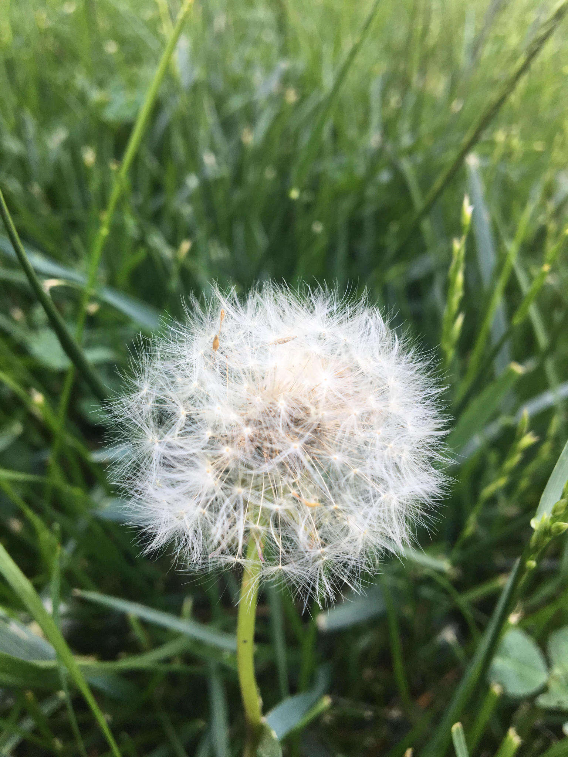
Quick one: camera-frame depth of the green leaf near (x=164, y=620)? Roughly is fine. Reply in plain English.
The distance from the camera to the green leaf near (x=164, y=620) is 5 inches.

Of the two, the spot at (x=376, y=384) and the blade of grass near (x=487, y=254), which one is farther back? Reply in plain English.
Of the spot at (x=376, y=384) and the blade of grass near (x=487, y=254), the more distant from the viewpoint is the blade of grass near (x=487, y=254).

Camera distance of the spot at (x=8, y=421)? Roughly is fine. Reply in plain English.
The distance from the camera to the spot at (x=8, y=421) comes out to 7 inches.

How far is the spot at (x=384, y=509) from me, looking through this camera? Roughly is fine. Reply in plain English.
Along the camera's viewing axis, the spot at (x=384, y=509) is 4 inches out.

